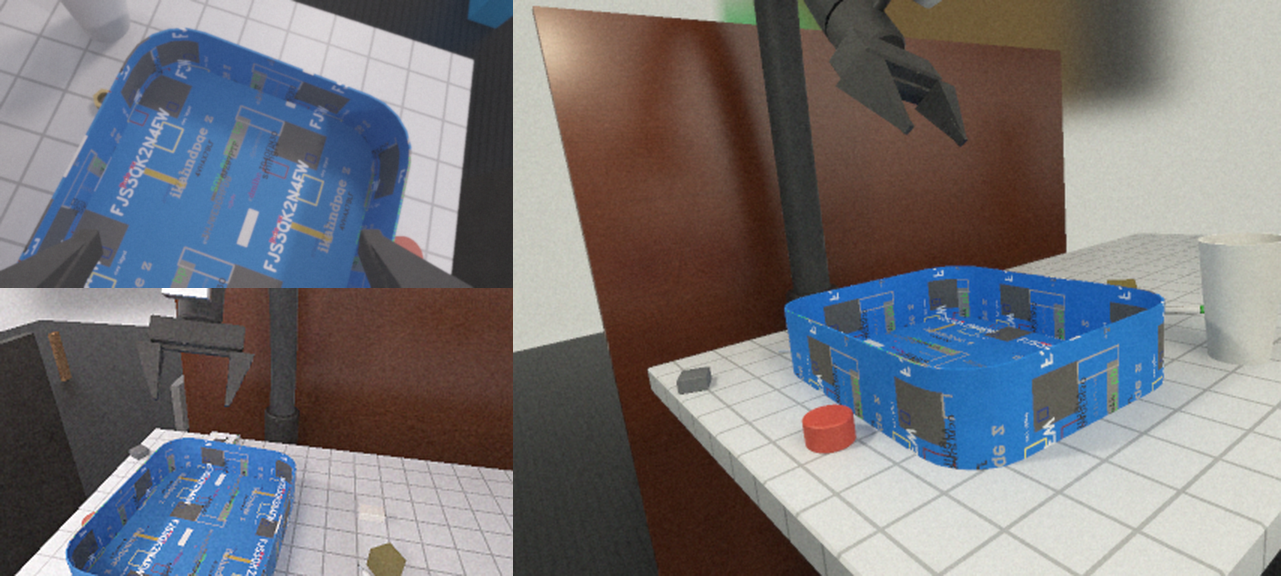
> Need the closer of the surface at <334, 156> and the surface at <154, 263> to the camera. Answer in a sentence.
From the camera's viewpoint, the closer of the surface at <334, 156> and the surface at <154, 263> is the surface at <154, 263>.
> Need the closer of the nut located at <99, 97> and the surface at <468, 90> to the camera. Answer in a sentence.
From the camera's viewpoint, the closer of the nut located at <99, 97> and the surface at <468, 90> is the nut located at <99, 97>.
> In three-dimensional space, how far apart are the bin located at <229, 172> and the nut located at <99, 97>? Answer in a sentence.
The Euclidean distance from the bin located at <229, 172> to the nut located at <99, 97> measures 15.1 centimeters.
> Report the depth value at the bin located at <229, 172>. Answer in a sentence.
Looking through the camera, the bin located at <229, 172> is about 35.5 centimeters away.
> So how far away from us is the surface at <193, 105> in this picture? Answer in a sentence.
Looking through the camera, the surface at <193, 105> is about 36.9 centimeters away.
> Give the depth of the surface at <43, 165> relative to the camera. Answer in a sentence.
The surface at <43, 165> sits 33.7 centimeters from the camera.
